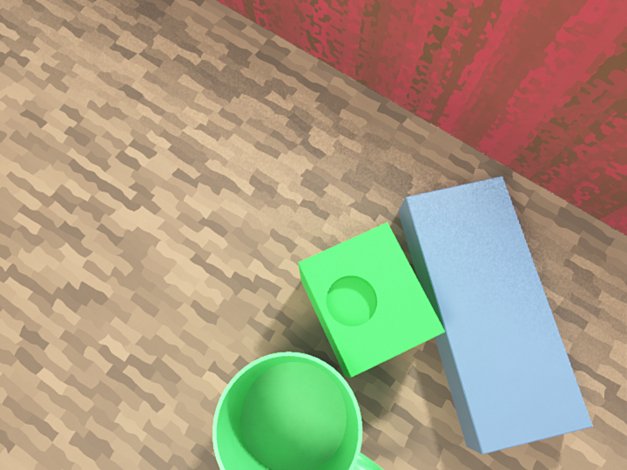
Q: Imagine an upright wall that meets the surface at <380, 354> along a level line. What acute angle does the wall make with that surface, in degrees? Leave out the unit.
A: 90
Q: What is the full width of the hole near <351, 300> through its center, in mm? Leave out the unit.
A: 36
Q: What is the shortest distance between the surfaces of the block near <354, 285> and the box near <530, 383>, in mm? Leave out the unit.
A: 9
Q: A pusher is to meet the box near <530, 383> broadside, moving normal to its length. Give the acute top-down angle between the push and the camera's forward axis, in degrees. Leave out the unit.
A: 77
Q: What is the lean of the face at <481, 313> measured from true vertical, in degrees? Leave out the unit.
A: 90
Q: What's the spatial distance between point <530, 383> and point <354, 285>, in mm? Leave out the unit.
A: 149
